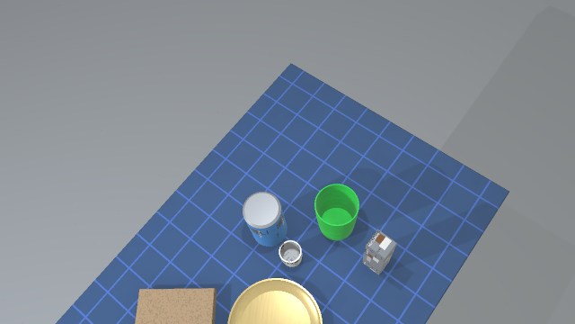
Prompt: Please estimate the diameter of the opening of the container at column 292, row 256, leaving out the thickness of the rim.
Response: 3.5 centimetres.

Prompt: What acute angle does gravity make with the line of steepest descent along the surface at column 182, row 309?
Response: 90 deg.

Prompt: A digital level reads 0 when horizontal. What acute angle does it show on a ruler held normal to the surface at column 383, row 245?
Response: 90 deg.

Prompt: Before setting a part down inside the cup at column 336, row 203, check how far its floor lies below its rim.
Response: 10.3 centimetres.

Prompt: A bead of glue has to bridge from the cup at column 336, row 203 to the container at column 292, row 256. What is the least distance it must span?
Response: 5.0 centimetres.

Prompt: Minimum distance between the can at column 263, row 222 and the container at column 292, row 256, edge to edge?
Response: 1.5 centimetres.

